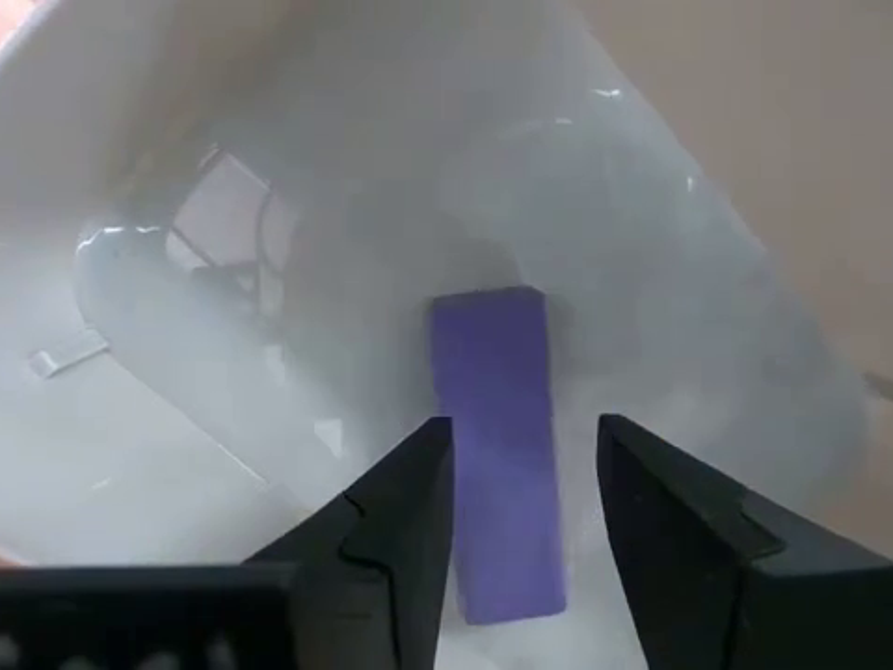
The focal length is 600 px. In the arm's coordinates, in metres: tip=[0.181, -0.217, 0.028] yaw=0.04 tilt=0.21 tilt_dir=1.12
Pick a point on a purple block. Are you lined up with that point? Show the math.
Purple block: pixel (501, 447)
Going straight down, the gripper lands at: (511, 399)
Gap right in the image ≈ -0.002 m
Gap up in the image ≈ -0.011 m
Image right, in the arm's axes = (cos(yaw), sin(yaw)) = (cos(0.04), sin(0.04)) = (0.999, 0.040)
Image up, in the arm's axes = (-sin(yaw), cos(yaw)) = (-0.040, 0.999)
Move = gap right · image right + gap up · image up = -0.002 · (0.999, 0.040) + (-0.011) · (-0.040, 0.999) = (-0.002, -0.011) m
Target = tip + move = (0.181, -0.217) + (-0.002, -0.011) = (0.179, -0.228) m
Length of the move = √((-0.002)² + (-0.011)²) = 0.011 m
Lined up (within 0.02 m)? 0.011 < 0.02, so yes
